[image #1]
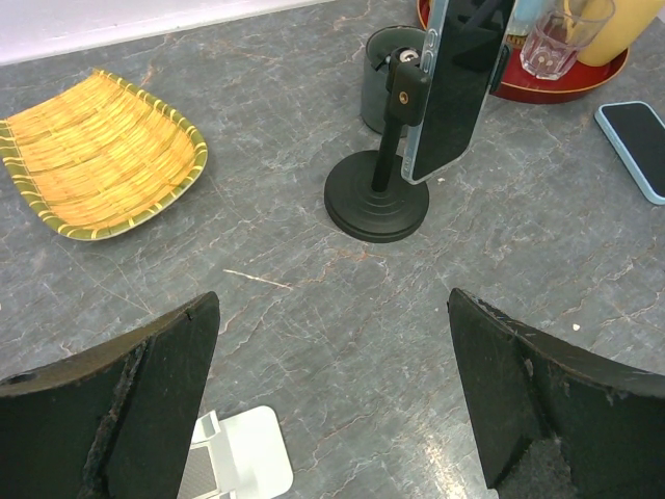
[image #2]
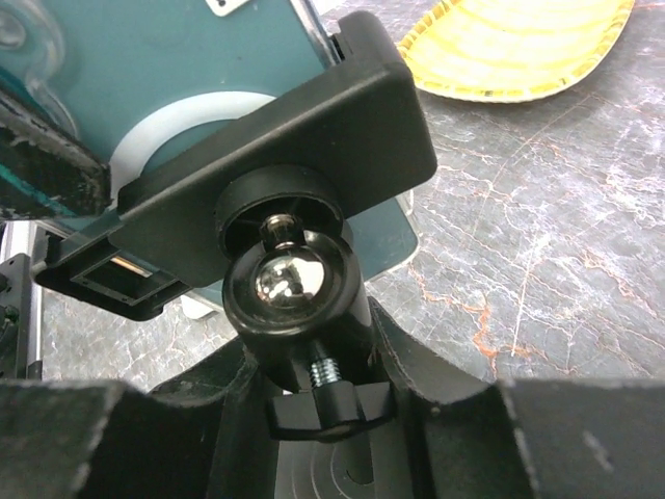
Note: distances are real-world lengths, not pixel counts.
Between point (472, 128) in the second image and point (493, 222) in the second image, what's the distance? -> Around 0.10 metres.
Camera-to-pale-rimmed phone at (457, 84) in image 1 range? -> Around 0.27 metres.
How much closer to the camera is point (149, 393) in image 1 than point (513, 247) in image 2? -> 0.17 metres.
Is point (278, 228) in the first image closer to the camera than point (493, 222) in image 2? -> No.
